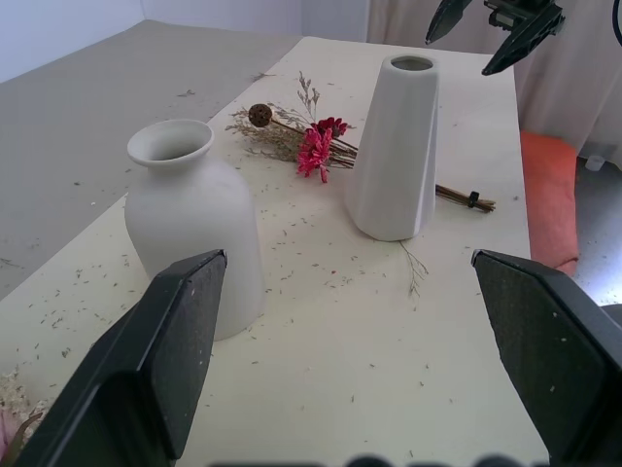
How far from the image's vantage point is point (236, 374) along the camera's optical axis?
0.247m

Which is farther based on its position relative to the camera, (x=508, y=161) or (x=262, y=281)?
(x=508, y=161)

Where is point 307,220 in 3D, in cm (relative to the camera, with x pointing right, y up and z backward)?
(-0.4, 1.5, -35.5)

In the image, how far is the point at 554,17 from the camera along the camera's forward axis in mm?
316

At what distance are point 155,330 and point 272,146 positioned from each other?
0.404 m

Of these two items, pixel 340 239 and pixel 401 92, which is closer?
pixel 401 92

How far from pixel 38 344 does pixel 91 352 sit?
259 millimetres

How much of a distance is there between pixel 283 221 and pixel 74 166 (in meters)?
0.257

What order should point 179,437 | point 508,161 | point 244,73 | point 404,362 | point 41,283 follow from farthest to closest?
point 244,73 > point 508,161 > point 41,283 > point 404,362 > point 179,437

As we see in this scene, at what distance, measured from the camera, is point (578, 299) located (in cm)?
7.0

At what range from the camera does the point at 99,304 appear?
0.934 feet

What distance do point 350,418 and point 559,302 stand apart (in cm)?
18.4

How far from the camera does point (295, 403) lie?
23.3 cm

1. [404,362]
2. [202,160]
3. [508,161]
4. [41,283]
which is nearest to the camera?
[202,160]

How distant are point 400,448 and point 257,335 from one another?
0.376 ft

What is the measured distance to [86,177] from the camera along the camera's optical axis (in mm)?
409

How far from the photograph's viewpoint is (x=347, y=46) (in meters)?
0.725

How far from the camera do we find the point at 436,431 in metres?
0.219

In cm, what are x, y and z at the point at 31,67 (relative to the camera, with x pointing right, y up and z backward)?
(-47.6, 28.7, -64.0)

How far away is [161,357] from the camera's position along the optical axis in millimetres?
64

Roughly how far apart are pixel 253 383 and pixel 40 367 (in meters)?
0.144

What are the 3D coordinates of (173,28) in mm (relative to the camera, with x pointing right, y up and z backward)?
(-300, 450, -819)

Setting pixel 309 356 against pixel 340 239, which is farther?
pixel 340 239
